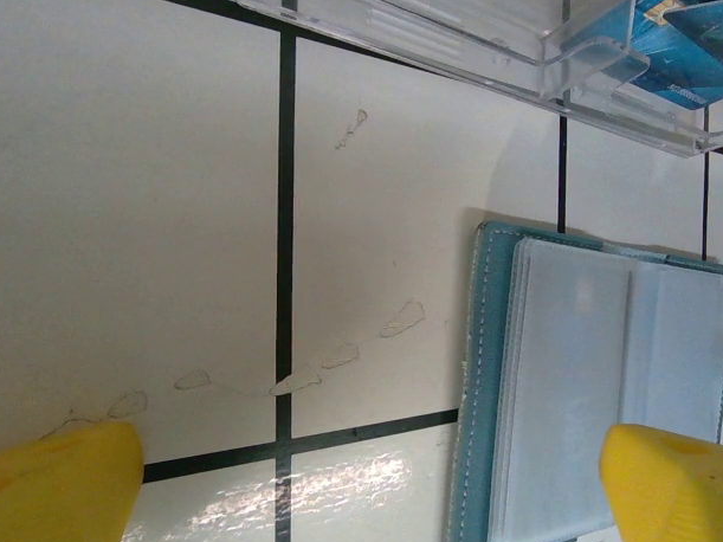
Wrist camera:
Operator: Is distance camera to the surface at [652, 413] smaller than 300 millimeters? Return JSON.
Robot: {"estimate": true}
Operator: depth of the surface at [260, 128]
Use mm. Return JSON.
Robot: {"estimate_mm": 107}
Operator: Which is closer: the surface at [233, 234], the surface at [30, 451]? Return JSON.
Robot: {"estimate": "surface at [30, 451]"}
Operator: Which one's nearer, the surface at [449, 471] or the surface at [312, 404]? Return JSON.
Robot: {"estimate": "surface at [312, 404]"}
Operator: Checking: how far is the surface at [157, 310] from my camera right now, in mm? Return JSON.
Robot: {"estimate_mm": 96}
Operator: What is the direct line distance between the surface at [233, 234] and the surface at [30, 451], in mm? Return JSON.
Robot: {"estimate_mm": 54}
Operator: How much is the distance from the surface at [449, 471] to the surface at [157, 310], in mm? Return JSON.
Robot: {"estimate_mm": 93}
